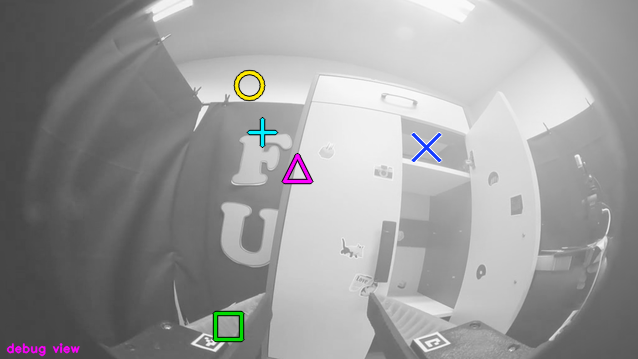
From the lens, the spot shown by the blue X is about 27.1 in away.
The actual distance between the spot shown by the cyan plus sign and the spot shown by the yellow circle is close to 50.2 in.
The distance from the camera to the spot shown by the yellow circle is 73.2 in.
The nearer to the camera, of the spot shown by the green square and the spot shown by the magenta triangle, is the spot shown by the green square.
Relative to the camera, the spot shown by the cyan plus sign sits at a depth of 41.7 in.
